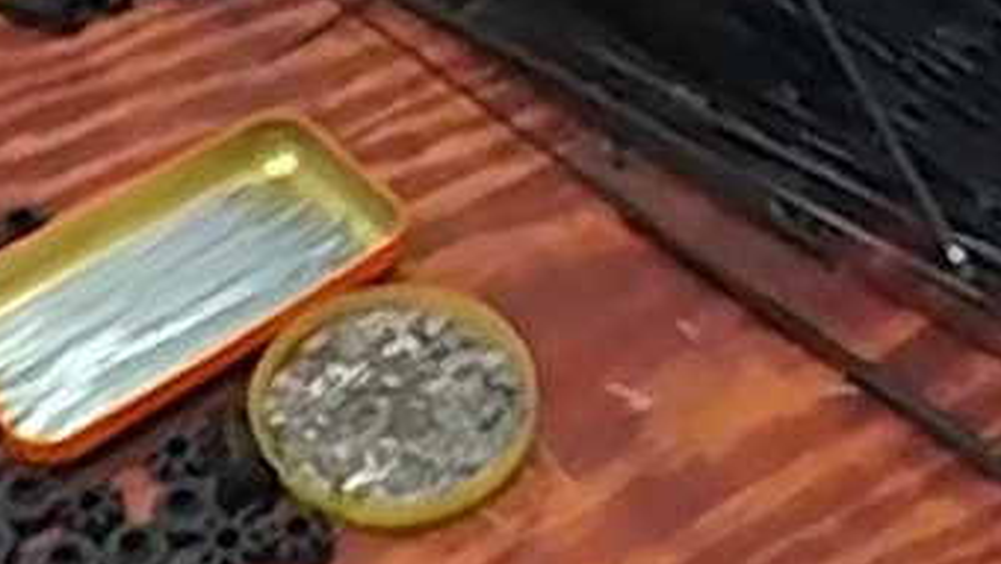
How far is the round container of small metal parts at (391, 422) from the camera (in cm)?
63.7
